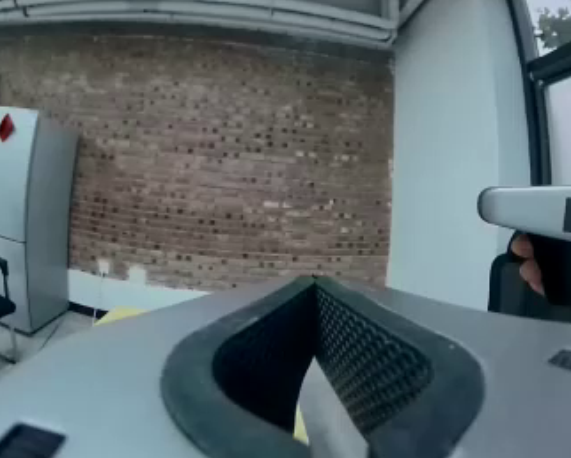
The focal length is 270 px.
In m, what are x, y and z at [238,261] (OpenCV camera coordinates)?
(-0.350, 0.251, 2.073)

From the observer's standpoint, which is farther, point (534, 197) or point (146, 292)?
point (146, 292)

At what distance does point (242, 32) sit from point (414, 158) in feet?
5.601

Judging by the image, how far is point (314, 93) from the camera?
1913 millimetres

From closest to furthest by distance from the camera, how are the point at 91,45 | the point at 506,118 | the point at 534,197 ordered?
the point at 534,197, the point at 506,118, the point at 91,45

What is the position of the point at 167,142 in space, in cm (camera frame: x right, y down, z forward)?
(-90.1, -60.5, 187.4)

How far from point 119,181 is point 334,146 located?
5.539ft

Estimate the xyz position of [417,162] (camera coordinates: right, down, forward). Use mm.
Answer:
(930, -432, 1709)

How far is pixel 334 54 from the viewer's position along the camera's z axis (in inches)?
73.63

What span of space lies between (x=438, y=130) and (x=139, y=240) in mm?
2251

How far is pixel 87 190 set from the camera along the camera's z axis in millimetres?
1873

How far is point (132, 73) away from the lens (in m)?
1.747

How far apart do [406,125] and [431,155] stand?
41.8 cm

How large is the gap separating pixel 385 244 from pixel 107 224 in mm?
2197

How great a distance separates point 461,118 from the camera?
3.983ft

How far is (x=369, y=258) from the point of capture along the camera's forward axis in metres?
2.172

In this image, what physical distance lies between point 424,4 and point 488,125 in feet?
3.869

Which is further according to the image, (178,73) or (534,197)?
(178,73)

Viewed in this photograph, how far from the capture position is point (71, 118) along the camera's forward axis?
1.758 meters

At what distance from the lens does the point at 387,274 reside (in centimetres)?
220.5

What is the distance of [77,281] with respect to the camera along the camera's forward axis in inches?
77.48

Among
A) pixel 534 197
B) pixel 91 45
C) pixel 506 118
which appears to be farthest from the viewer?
pixel 91 45

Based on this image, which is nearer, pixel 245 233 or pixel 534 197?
pixel 534 197
